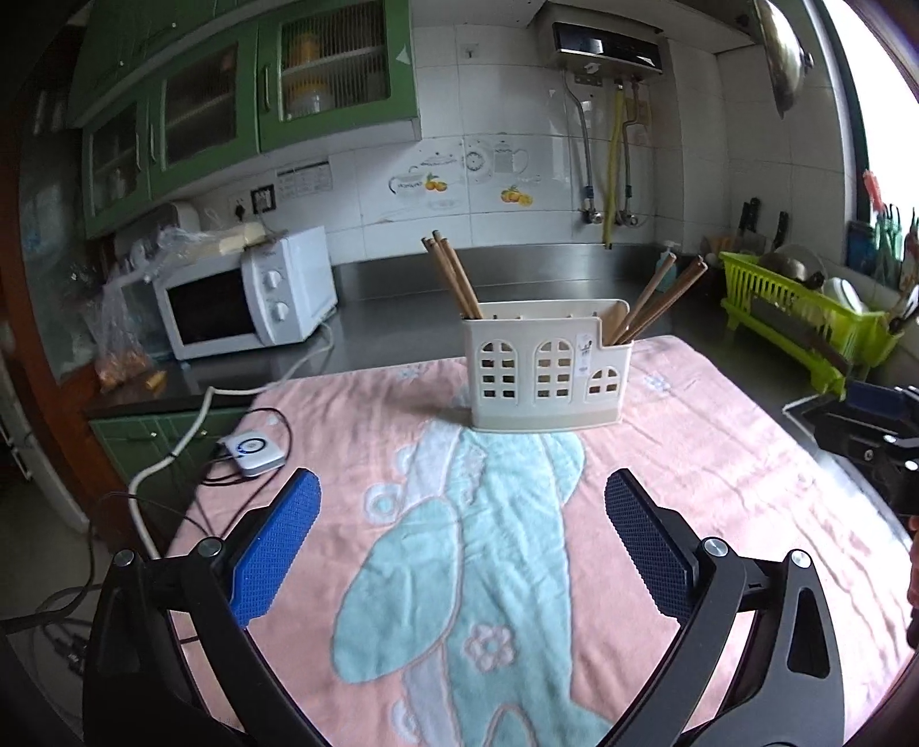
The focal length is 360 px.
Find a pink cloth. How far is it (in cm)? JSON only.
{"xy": [700, 447], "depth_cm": 35.1}
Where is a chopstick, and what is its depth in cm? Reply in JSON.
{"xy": [697, 270], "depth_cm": 29.1}
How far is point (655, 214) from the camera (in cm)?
101.7
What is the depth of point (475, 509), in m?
0.323
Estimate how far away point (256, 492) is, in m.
0.342
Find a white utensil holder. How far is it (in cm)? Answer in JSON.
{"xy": [540, 366], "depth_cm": 38.2}
